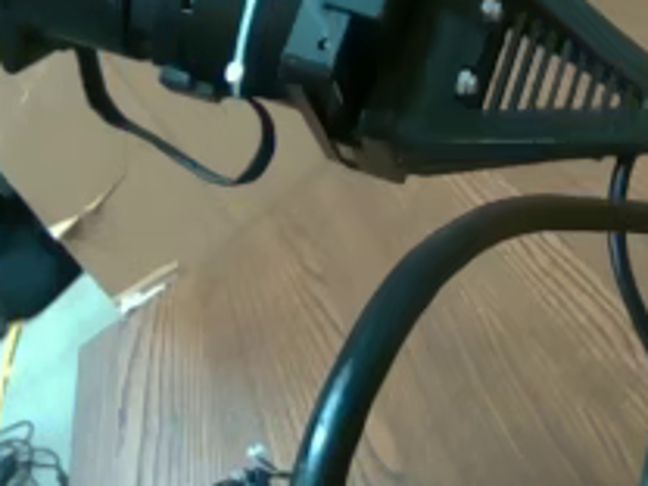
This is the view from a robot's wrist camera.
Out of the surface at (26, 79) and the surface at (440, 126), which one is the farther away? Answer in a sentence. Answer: Given the surface at (26, 79) and the surface at (440, 126), the farther one from the lens is the surface at (26, 79).
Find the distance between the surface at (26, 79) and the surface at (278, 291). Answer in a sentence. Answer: The straight-line distance between the surface at (26, 79) and the surface at (278, 291) is 30.9 cm.
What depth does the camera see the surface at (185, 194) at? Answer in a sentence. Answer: The range from the camera to the surface at (185, 194) is 100.2 cm.
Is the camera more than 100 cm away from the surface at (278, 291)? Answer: no
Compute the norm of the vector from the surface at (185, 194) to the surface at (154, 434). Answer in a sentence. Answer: The distance separating the surface at (185, 194) and the surface at (154, 434) is roughly 27.5 cm.
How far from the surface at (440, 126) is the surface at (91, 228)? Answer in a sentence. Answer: The real-world distance between the surface at (91, 228) and the surface at (440, 126) is approximately 78.5 cm.
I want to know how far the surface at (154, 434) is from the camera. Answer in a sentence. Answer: The distance from the camera to the surface at (154, 434) comes out to 81.3 cm.
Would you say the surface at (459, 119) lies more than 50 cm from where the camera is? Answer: no
